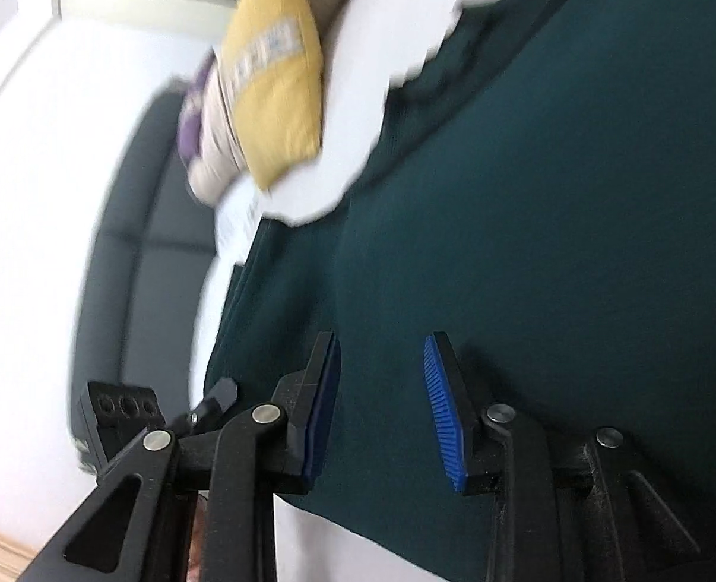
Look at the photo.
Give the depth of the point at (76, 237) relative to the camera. 1373 mm
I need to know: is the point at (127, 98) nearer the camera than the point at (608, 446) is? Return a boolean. false
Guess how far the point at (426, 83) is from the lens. 200 mm
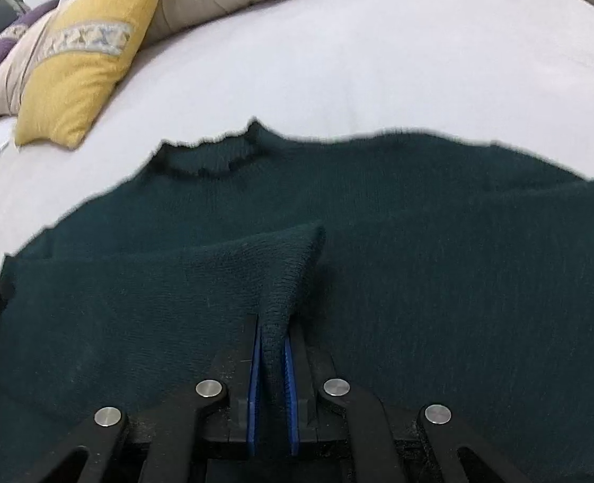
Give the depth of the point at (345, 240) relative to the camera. 143 mm
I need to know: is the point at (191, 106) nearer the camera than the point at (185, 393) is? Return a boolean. false
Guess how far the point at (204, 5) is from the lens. 465 mm
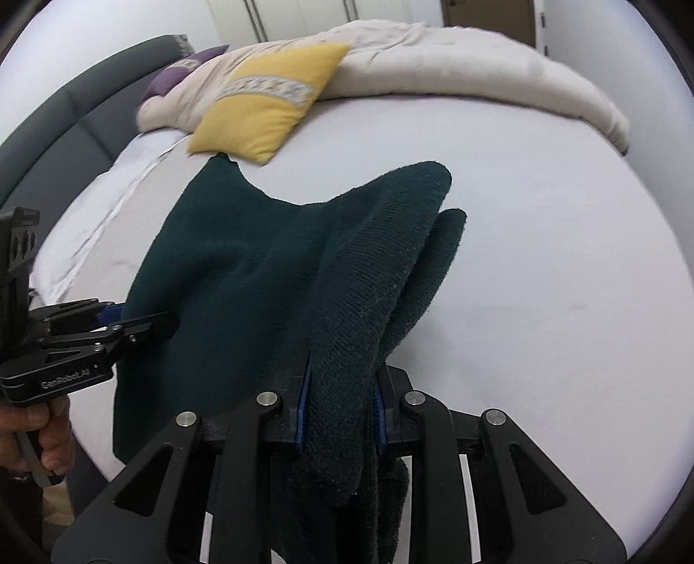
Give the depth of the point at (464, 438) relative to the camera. 60 mm
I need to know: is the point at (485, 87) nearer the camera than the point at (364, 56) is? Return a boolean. true
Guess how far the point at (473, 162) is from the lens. 351 mm
